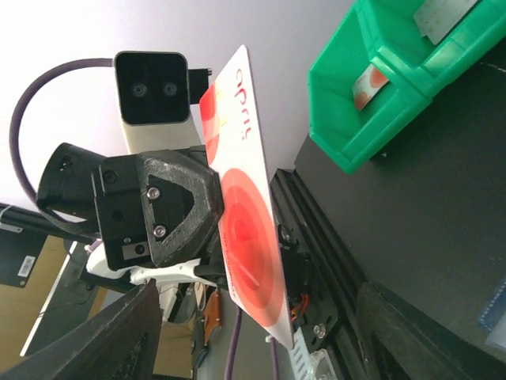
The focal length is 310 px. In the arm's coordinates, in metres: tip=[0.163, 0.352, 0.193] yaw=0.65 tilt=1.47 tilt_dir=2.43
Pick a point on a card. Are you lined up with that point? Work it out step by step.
Card: pixel (232, 136)
Going straight down, the gripper lands at: (258, 298)
Offset right in the picture ~ 0.030 m (as if seen from straight overhead; perspective puts the point's pixel left of the landing spot)
Offset up in the picture ~ 0.033 m
Picture right, in the arm's axes = (cos(yaw), sin(yaw)) = (cos(0.65), sin(0.65)) = (0.796, 0.605)
Picture up, in the arm's axes = (-sin(yaw), cos(yaw)) = (-0.605, 0.796)
Move = offset right * picture right + offset up * picture up = 0.030 * (0.796, 0.605) + 0.033 * (-0.605, 0.796) = (0.004, 0.044) m
Target = tip + move = (0.163, 0.352) + (0.004, 0.044) = (0.167, 0.396) m
Length of the move = sqrt(0.004**2 + 0.044**2) = 0.044 m
Lined up (within 0.02 m)? 0.044 >= 0.02, so no
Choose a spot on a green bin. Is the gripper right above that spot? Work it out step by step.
Green bin: pixel (399, 102)
Going straight down, the gripper lands at: (258, 298)
Offset right in the picture ~ 0.025 m
Offset up in the picture ~ 0.232 m
Picture right, in the arm's axes = (cos(yaw), sin(yaw)) = (cos(0.65), sin(0.65)) = (0.796, 0.605)
Picture up, in the arm's axes = (-sin(yaw), cos(yaw)) = (-0.605, 0.796)
Move = offset right * picture right + offset up * picture up = 0.025 * (0.796, 0.605) + 0.232 * (-0.605, 0.796) = (-0.120, 0.200) m
Target = tip + move = (0.163, 0.352) + (-0.120, 0.200) = (0.043, 0.552) m
Length of the move = sqrt((-0.120)**2 + 0.200**2) = 0.233 m
Lined up (within 0.02 m)? 0.233 >= 0.02, so no
